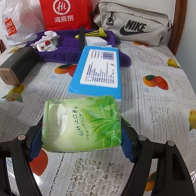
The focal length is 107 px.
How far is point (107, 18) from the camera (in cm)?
37.8
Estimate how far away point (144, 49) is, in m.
0.359
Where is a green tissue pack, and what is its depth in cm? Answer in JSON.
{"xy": [81, 125], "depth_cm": 9.3}
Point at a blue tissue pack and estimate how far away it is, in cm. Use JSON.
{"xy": [99, 71], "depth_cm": 19.5}
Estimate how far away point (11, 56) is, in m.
0.277
